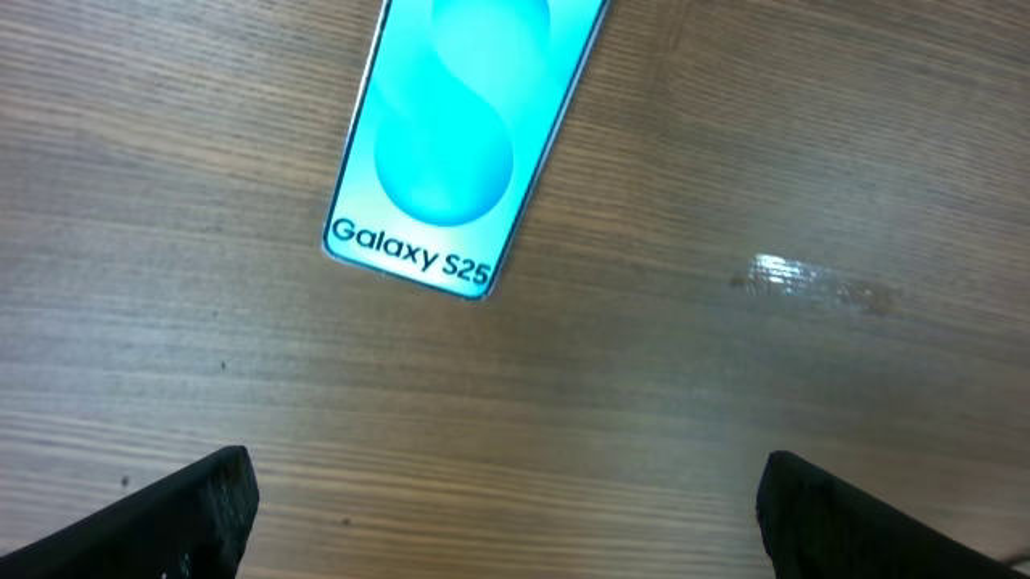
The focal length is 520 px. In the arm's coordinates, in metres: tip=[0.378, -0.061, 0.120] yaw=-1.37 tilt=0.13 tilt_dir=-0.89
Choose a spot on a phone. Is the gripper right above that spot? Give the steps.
Phone: pixel (473, 66)
Where the gripper would land: (477, 256)
Offset right in the image ≈ 0.000 m
Offset up in the image ≈ 0.070 m
Image right, in the arm's axes = (cos(yaw), sin(yaw)) = (cos(-1.37), sin(-1.37)) = (0.199, -0.980)
Image up, in the arm's axes = (-sin(yaw), cos(yaw)) = (0.980, 0.199)
Move = offset right × image right + offset up × image up = 0.000 × (0.199, -0.980) + 0.070 × (0.980, 0.199) = (0.069, 0.014) m
Target = tip + move = (0.378, -0.061) + (0.069, 0.014) = (0.447, -0.047) m
Length of the move = √(0.069² + 0.014²) = 0.070 m
Lined up (within 0.02 m)? 0.070 ≥ 0.02, so no
